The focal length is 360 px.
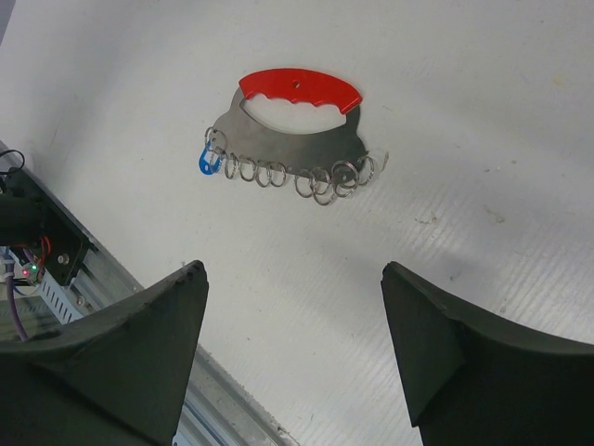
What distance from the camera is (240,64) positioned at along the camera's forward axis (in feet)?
1.118

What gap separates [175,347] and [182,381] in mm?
16

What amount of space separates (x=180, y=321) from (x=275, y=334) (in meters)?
0.207

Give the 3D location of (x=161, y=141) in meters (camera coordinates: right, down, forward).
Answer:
(-0.146, -0.089, 0.383)

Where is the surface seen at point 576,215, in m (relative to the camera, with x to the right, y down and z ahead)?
(0.173, -0.007, 0.221)

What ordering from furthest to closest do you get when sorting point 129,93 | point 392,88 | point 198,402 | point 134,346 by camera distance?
1. point 129,93
2. point 198,402
3. point 392,88
4. point 134,346

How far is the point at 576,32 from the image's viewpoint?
22.6 cm

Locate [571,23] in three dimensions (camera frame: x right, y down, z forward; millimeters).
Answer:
(173, -128, 227)

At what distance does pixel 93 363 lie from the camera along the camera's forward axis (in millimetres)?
66

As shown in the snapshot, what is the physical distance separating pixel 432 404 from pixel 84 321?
0.091m

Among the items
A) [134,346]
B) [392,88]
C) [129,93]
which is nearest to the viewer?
[134,346]

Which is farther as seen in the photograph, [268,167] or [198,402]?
[198,402]

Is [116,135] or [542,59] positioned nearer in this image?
[542,59]

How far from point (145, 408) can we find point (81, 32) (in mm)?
524

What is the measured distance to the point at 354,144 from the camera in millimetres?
287

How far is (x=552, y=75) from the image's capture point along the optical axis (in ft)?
0.756

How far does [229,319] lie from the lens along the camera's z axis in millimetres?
333

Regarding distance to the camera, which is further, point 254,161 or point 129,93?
point 129,93

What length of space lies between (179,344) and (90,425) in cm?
4.5

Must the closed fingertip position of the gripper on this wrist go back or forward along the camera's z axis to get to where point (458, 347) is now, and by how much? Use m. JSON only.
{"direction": "back", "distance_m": 0.069}

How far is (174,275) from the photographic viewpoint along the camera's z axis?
0.123m

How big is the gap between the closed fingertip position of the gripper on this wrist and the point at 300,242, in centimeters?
15.6

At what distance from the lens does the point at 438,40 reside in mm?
263

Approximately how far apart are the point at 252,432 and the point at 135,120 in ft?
1.125

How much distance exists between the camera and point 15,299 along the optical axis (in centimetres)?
49.4

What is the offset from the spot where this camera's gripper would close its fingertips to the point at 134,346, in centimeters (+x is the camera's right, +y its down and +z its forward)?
(-3.7, 1.0, -6.6)

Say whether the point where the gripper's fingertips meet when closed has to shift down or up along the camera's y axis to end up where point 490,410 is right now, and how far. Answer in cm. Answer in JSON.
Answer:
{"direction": "down", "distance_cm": 1.7}
